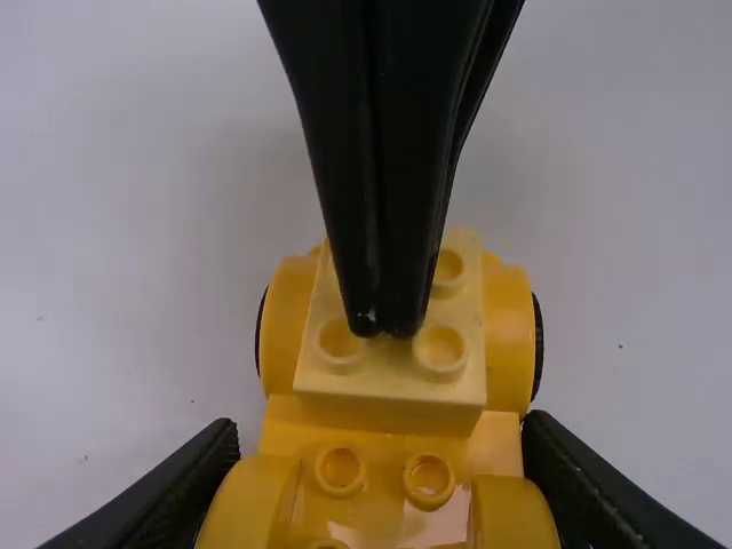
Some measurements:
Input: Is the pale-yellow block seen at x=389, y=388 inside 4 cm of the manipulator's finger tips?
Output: yes
